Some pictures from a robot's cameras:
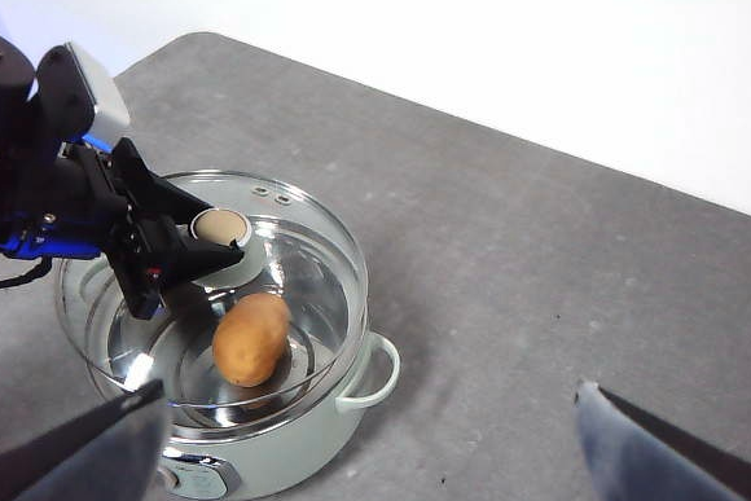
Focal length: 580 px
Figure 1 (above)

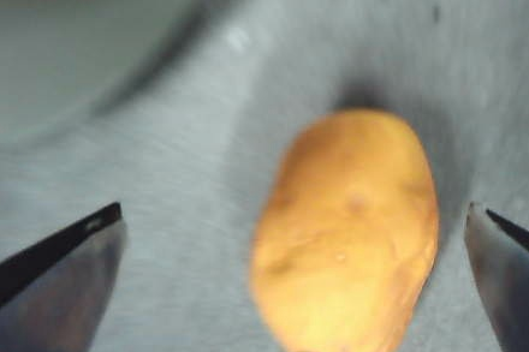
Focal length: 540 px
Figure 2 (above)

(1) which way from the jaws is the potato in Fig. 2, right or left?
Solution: Right.
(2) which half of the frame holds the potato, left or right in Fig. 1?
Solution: Left.
